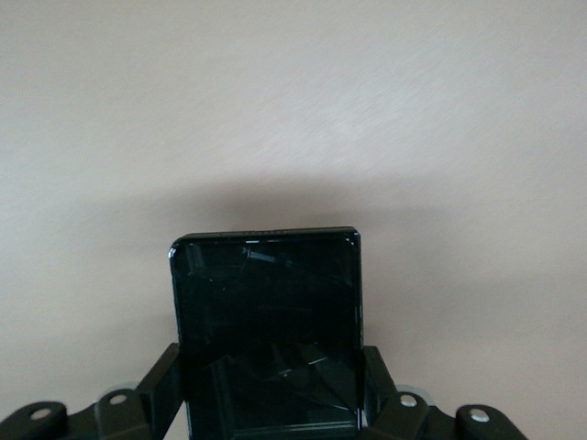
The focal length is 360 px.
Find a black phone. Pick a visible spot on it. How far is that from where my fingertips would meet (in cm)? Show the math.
Where the fingertips would meet: pixel (274, 358), depth ~ 16.4 cm
Black phone: pixel (268, 300), depth ~ 13.1 cm
Ahead = object depth - fingertip depth = 13.1 - 16.4 = -3.3 cm
Right of the fingertips ~ 0.0 cm
Down from the fingertips ~ -3.4 cm
Total distance = sqrt(ahead**2 + right**2 + down**2) = sqrt((-3.3)**2 + 0.0**2 + (-3.4)**2) = 4.7 cm
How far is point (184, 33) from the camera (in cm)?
17.4
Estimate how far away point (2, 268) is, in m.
0.20
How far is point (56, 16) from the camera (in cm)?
17.4
